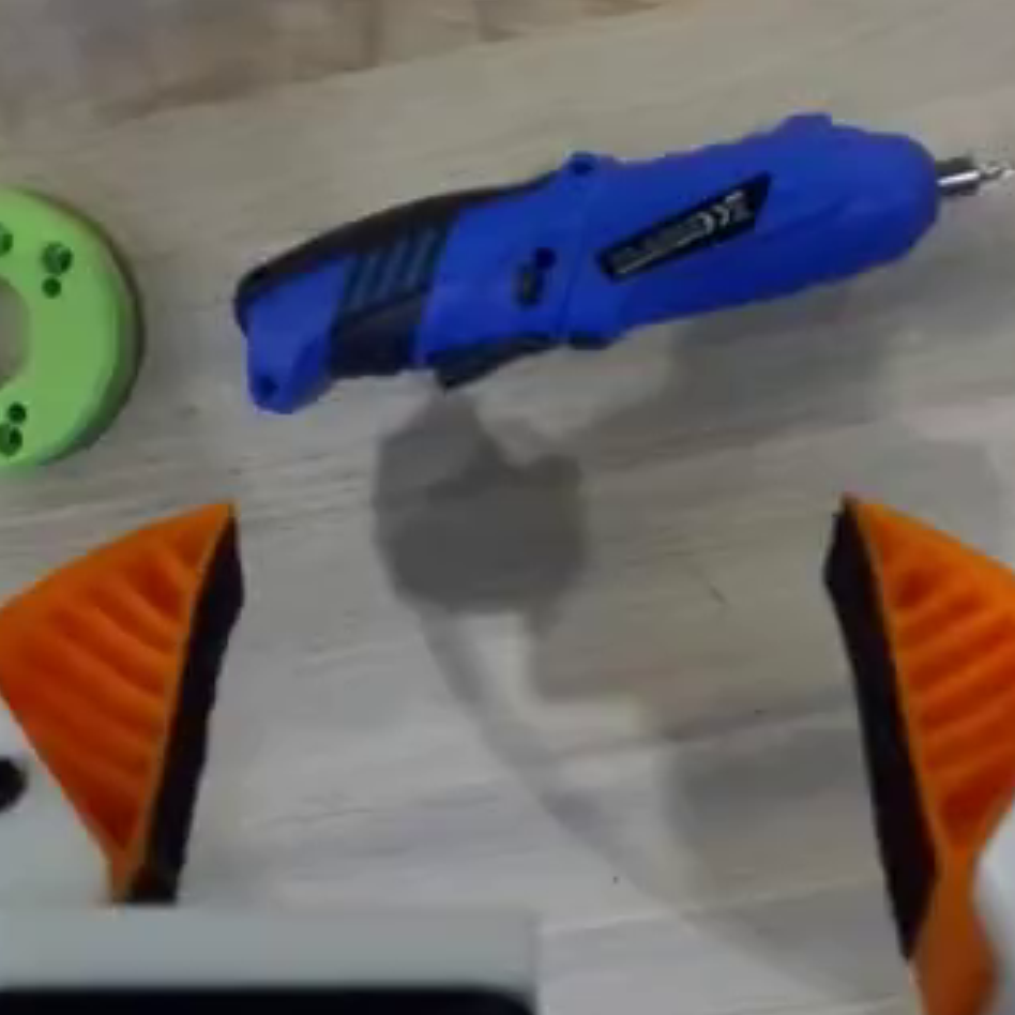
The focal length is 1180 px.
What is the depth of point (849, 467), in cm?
36.6
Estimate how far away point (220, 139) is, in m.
0.37
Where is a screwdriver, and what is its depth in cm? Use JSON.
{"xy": [592, 236], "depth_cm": 29.7}
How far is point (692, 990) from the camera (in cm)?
38.1
